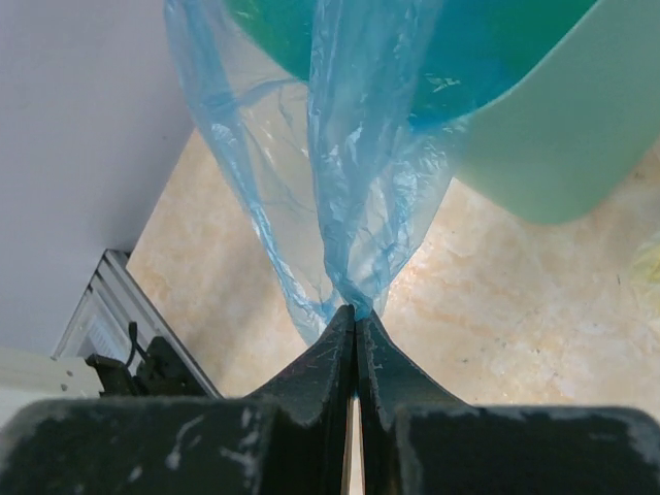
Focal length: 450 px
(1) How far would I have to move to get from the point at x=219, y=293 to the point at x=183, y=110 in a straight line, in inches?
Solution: approx. 12.4 in
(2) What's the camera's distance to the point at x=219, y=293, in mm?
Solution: approx. 595 mm
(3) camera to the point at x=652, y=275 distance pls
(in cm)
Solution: approx. 22.7 cm
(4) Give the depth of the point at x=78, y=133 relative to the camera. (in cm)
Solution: approx. 64.6 cm
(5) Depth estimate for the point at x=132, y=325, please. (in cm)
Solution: approx. 58.8 cm
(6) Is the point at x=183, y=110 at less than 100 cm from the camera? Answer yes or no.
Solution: yes
